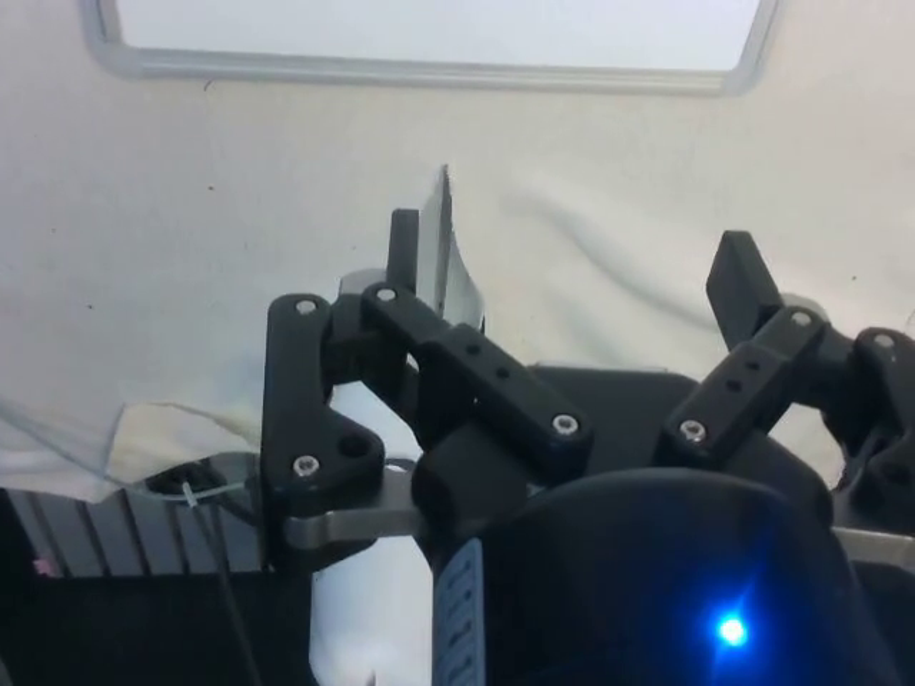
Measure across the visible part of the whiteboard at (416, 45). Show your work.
Actual size ~ 39.3 cm
Endpoints: (90, 45), (762, 45)
Size in the image = 762 - 90 = 672 px
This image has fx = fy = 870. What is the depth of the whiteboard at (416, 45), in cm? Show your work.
Distance from the camera = focal length * actual size / size in the image = 870 * 39.3 / 672 = 50.9 cm
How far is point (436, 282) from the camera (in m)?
0.637
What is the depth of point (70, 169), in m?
0.561
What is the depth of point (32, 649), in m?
0.873
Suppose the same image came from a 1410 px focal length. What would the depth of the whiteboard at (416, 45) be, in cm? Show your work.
Distance from the camera = focal length * actual size / size in the image = 1410 * 39.3 / 672 = 82.5 cm
